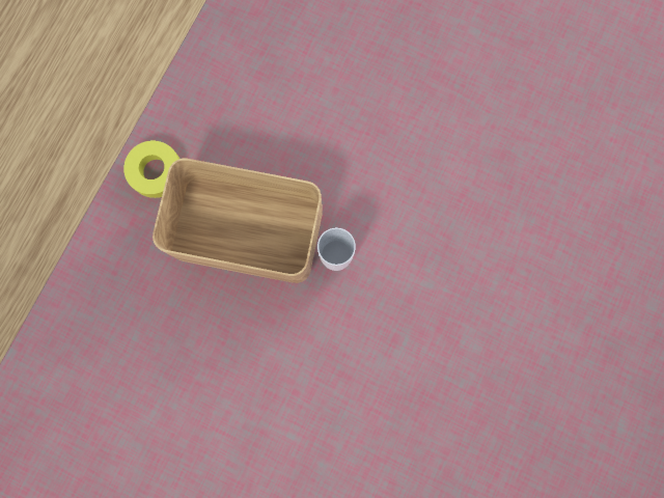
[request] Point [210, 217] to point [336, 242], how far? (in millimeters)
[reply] about 162 millimetres
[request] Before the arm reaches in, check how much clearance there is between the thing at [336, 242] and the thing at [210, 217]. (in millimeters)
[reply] about 6 millimetres
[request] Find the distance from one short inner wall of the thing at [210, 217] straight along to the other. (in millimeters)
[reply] about 172 millimetres
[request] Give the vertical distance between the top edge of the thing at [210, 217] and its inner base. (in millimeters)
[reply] about 76 millimetres
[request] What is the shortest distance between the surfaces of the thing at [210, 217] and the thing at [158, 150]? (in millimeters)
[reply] about 9 millimetres
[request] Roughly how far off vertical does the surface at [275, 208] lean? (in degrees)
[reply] about 90°
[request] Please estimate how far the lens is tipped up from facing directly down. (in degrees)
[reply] about 9°
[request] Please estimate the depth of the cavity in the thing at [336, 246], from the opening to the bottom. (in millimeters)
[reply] about 66 millimetres
